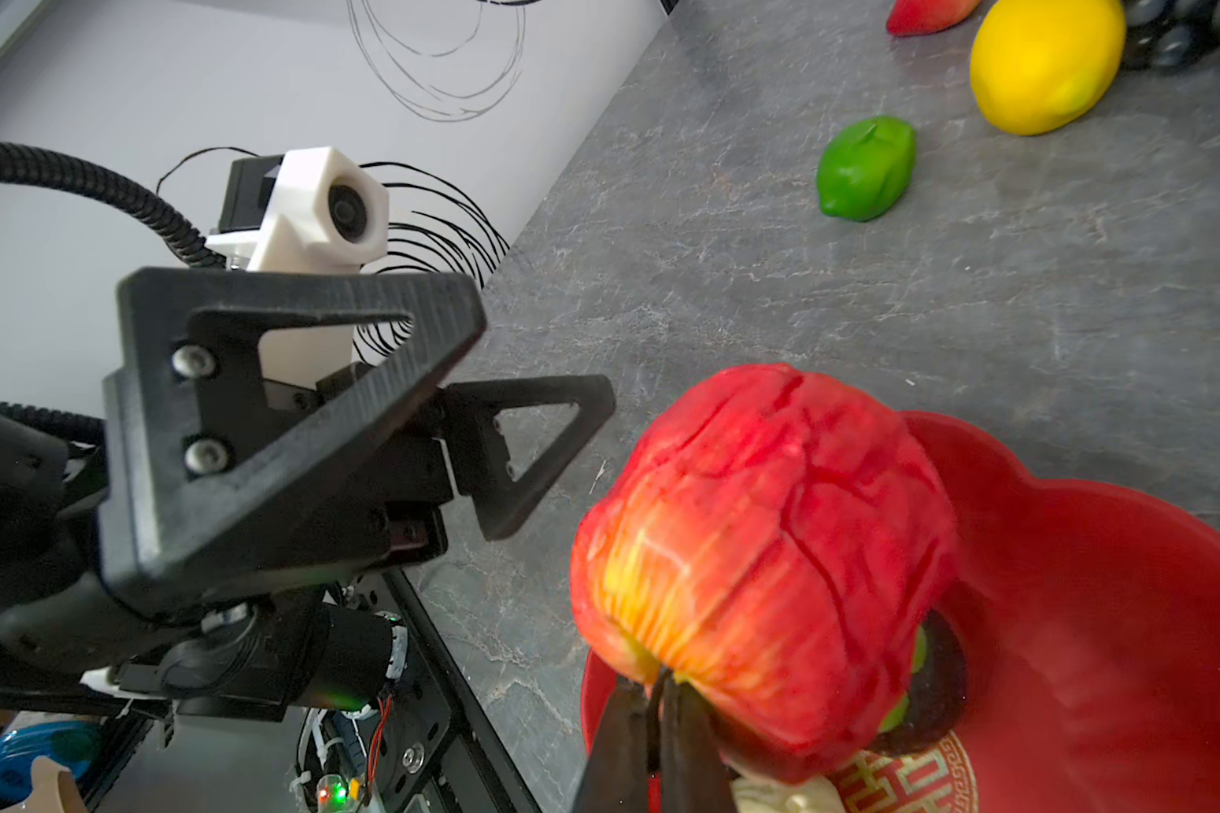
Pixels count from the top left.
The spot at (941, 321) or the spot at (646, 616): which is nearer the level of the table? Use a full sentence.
Of the spot at (941, 321) and the spot at (646, 616), the spot at (941, 321) is lower.
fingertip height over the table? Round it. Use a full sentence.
The fingertips are 18 centimetres off the table.
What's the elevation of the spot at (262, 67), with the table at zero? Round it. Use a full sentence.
Relative to the table, the height of the spot at (262, 67) is 26 centimetres.
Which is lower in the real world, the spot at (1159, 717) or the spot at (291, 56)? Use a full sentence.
Of the spot at (1159, 717) and the spot at (291, 56), the spot at (1159, 717) is lower.
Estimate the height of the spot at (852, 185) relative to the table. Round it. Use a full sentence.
Measured up from the table, the spot at (852, 185) is at 3 centimetres.
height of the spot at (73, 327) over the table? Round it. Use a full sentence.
Relative to the table, the height of the spot at (73, 327) is 24 centimetres.
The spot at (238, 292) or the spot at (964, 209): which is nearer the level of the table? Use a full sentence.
The one that's lower is the spot at (964, 209).
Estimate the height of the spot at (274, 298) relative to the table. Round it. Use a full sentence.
The spot at (274, 298) is 24 centimetres above the table.
